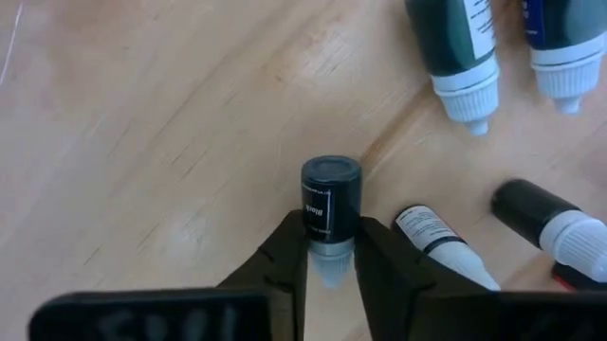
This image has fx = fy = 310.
Operator: Need depth of the small dark vial from the camera.
Robot: about 8.9 cm
Operator: the small dark vial, width
Robot: about 1.7 cm
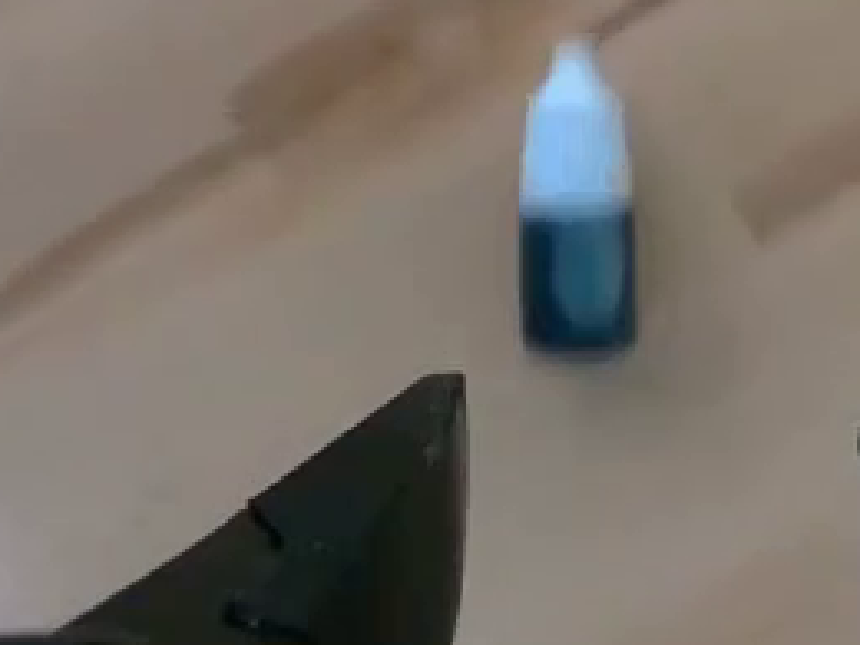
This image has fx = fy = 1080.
Operator: Need depth of the stray blue bottle from the camera.
Robot: about 16.5 cm
Operator: the stray blue bottle, width
Robot: about 1.7 cm
